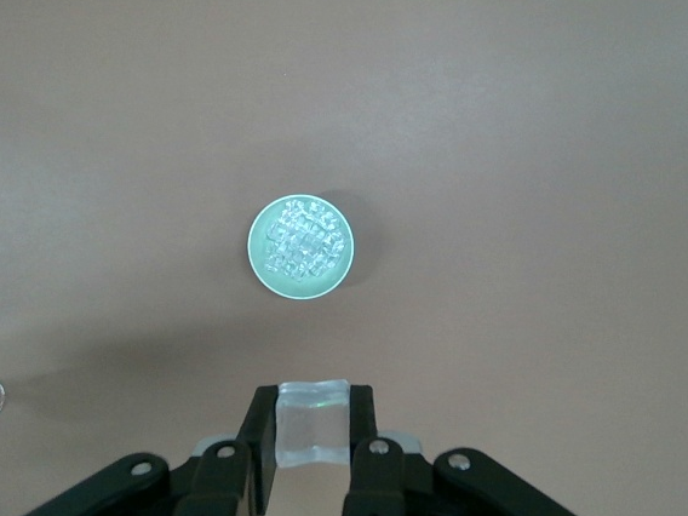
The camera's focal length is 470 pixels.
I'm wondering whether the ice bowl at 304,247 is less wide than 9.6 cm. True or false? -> False
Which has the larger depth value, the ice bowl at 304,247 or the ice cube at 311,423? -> ice bowl
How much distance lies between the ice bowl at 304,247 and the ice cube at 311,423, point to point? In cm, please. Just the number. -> 47.5
